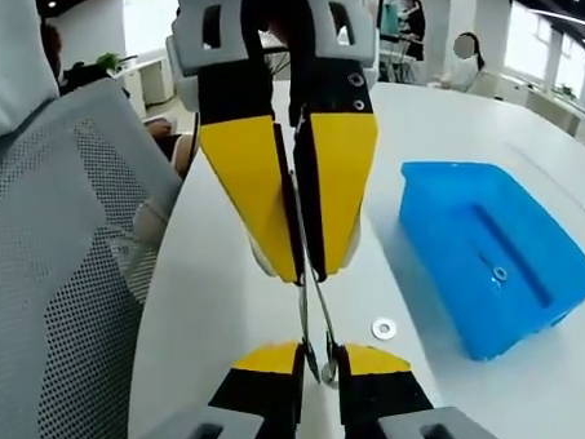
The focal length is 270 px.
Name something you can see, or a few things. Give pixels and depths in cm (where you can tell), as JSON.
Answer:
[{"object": "thin tweezers", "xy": [311, 313]}, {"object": "container", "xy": [515, 295], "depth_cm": 15.9}, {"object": "table", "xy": [231, 295], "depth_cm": 18.5}]

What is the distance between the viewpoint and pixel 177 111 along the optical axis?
3.047 meters

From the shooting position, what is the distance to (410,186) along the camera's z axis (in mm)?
208

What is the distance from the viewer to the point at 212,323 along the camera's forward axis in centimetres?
16.8

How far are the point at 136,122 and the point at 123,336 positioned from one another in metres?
0.218

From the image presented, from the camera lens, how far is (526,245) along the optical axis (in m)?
0.183

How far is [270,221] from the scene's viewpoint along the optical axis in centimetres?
7.1

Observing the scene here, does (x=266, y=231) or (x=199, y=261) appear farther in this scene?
(x=199, y=261)

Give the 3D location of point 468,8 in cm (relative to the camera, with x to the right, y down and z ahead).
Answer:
(243.9, -315.3, 246.1)

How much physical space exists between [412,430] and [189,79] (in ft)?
0.375

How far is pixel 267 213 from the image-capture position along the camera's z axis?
0.071 m

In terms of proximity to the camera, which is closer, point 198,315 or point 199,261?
point 198,315

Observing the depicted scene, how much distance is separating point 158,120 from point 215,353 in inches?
42.25

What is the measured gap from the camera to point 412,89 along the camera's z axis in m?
0.719

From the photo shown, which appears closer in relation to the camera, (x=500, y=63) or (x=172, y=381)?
(x=172, y=381)

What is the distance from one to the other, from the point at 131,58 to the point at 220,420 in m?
4.810

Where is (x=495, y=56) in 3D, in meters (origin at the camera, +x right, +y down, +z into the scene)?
(3.008, -2.565, 2.757)

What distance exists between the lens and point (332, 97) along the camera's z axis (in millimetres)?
75
